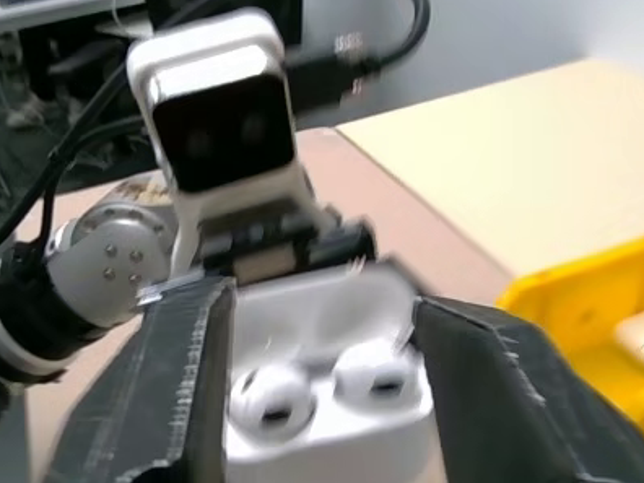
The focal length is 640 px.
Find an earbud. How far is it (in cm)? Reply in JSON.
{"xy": [272, 402], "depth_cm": 13.3}
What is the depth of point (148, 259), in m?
0.283
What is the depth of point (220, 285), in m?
0.087
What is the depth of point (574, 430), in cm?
6.3
